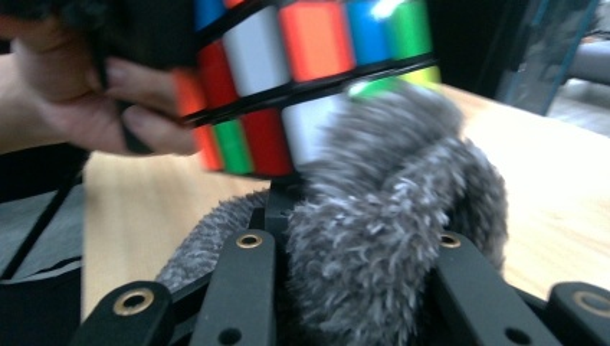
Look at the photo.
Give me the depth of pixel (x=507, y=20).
~1196 mm
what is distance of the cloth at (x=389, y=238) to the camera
~63 mm
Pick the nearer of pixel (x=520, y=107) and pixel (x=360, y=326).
pixel (x=360, y=326)
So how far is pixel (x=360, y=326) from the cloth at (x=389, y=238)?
~19 mm
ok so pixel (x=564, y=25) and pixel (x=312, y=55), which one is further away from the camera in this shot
pixel (x=564, y=25)
